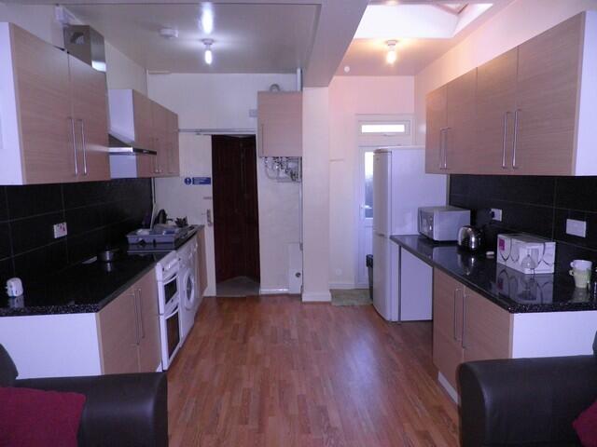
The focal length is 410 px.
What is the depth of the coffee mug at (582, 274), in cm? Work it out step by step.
Edge pixels: (580, 259), (580, 288)
Real size ≈ 16.2 cm
Apparent size = 288 - 259 = 29 px
Depth = focal length × real size / apparent size = 410 × 16.2 / 29 = 229.0 cm
